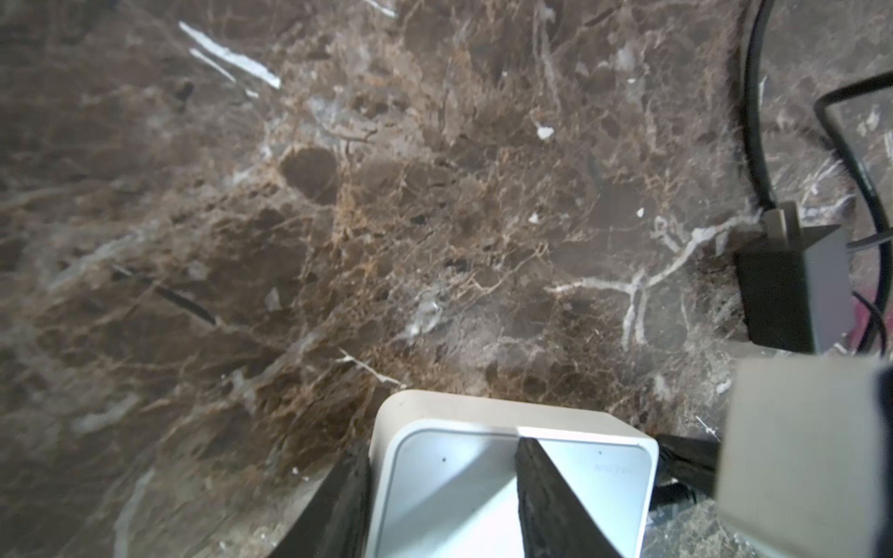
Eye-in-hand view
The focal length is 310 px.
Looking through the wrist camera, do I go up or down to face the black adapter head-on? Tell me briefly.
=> In the picture, up.
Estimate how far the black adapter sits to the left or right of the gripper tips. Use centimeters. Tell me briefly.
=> 15.8 cm right or so.
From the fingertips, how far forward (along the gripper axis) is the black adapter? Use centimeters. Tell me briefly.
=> 6.3 cm ahead.
